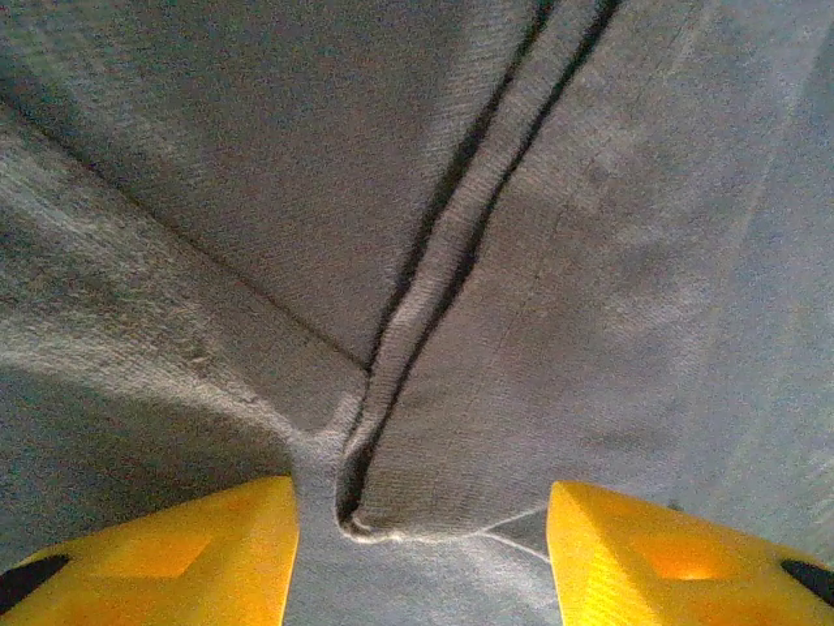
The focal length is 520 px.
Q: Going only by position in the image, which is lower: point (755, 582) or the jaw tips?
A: Point (755, 582)
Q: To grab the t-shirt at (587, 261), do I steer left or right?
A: Right
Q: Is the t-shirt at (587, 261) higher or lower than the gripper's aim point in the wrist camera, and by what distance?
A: Up 36 millimetres
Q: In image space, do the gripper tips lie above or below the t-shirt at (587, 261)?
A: Below
